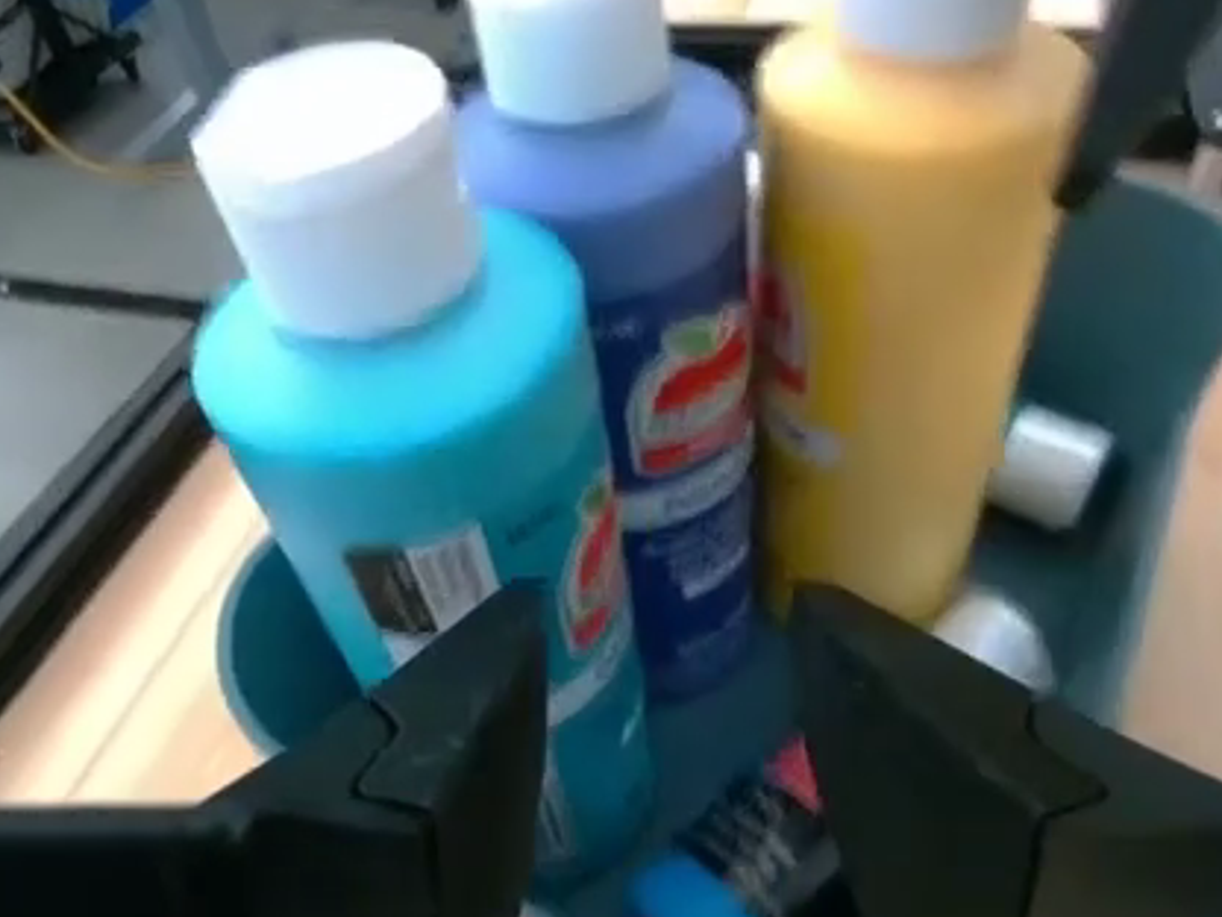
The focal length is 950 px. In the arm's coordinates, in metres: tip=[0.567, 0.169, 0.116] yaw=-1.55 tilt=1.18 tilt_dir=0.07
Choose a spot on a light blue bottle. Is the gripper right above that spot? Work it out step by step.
Light blue bottle: pixel (421, 412)
Spot straight below the gripper: (707, 910)
Error right in the image ≈ -0.026 m
Error up in the image ≈ 0.014 m
Image right, in the arm's axes = (cos(yaw), sin(yaw)) = (cos(-1.55), sin(-1.55)) = (0.021, -1.000)
Image up, in the arm's axes = (-sin(yaw), cos(yaw)) = (1.000, 0.021)
Move = error right × image right + error up × image up = -0.026 × (0.021, -1.000) + 0.014 × (1.000, 0.021) = (0.013, 0.026) m
Target = tip + move = (0.567, 0.169) + (0.013, 0.026) = (0.580, 0.195) m
Length of the move = √(0.013² + 0.026²) = 0.029 m
Lined up (within 0.02 m)? 0.029 ≥ 0.02, so no
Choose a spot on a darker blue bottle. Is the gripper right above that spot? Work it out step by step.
Darker blue bottle: pixel (656, 342)
Spot straight below the gripper: (707, 910)
Error right in the image ≈ 0.001 m
Error up in the image ≈ 0.057 m
Image right, in the arm's axes = (cos(yaw), sin(yaw)) = (cos(-1.55), sin(-1.55)) = (0.021, -1.000)
Image up, in the arm's axes = (-sin(yaw), cos(yaw)) = (1.000, 0.021)
Move = error right × image right + error up × image up = 0.001 × (0.021, -1.000) + 0.057 × (1.000, 0.021) = (0.057, 0.000) m
Target = tip + move = (0.567, 0.169) + (0.057, 0.000) = (0.624, 0.169) m
Length of the move = √(0.057² + 0.000²) = 0.057 m
Lined up (within 0.02 m)? 0.057 ≥ 0.02, so no
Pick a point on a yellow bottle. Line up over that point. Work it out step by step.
Yellow bottle: pixel (906, 313)
Spot straight below the gripper: (707, 910)
Error right in the image ≈ 0.042 m
Error up in the image ≈ 0.063 m
Image right, in the arm's axes = (cos(yaw), sin(yaw)) = (cos(-1.55), sin(-1.55)) = (0.021, -1.000)
Image up, in the arm's axes = (-sin(yaw), cos(yaw)) = (1.000, 0.021)
Move = error right × image right + error up × image up = 0.042 × (0.021, -1.000) + 0.063 × (1.000, 0.021) = (0.064, -0.041) m
Target = tip + move = (0.567, 0.169) + (0.064, -0.041) = (0.631, 0.128) m
Length of the move = √(0.064² + (-0.041)²) = 0.076 m
Lined up already (within 0.02 m)? 0.076 ≥ 0.02, so no
